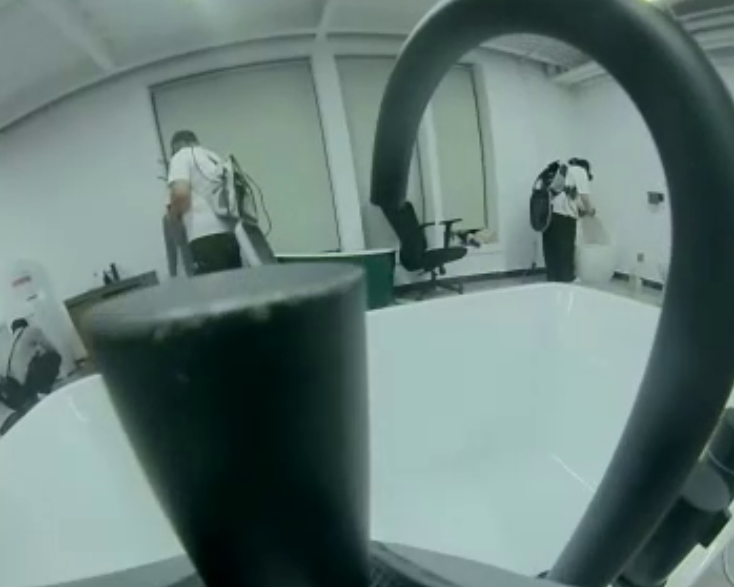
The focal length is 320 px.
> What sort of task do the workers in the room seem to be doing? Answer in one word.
Cleaning
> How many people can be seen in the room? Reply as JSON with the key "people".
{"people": 3}
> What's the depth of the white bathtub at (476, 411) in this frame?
0.8m.
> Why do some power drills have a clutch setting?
The clutch limits the turning force so that screws aren't overdriven or stripped.
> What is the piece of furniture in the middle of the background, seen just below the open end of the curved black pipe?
It is a black office chair with armrests.
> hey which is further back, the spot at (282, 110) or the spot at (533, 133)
The spot at (533, 133).
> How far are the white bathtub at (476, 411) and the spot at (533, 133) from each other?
3.8m.
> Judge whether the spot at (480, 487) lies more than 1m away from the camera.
No.
